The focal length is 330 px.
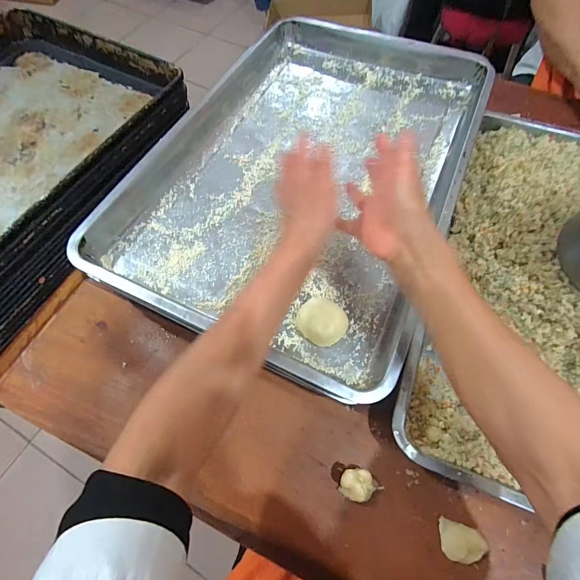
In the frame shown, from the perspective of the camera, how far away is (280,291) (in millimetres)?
276

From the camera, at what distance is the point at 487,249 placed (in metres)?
0.44

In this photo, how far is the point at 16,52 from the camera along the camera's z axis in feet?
2.16

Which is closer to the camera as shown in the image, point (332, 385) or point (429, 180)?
point (332, 385)

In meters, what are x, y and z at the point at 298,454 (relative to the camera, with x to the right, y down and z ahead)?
(0.010, 0.192, 0.382)

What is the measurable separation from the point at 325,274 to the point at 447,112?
1.234 feet

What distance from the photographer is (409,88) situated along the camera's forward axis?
577mm

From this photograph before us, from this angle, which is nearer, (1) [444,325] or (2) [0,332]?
(1) [444,325]

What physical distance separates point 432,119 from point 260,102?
0.29m

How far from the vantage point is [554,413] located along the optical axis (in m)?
0.23

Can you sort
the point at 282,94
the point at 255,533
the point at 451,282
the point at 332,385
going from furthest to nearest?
the point at 282,94 → the point at 255,533 → the point at 332,385 → the point at 451,282

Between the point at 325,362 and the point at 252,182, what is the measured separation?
0.28 metres

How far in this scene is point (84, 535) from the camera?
169 millimetres

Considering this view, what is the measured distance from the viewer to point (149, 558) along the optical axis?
0.17m

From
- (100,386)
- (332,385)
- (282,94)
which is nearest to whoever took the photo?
(332,385)

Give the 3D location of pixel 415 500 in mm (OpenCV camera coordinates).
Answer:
(138, 232, 362)

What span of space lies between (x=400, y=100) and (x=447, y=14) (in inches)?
42.54

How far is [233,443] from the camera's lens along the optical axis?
0.38m

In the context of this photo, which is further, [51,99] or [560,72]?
[560,72]

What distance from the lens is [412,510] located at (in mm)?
358

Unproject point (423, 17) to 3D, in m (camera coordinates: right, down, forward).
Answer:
(0.648, -1.330, 1.596)

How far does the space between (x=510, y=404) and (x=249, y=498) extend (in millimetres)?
282

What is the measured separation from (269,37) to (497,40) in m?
0.96
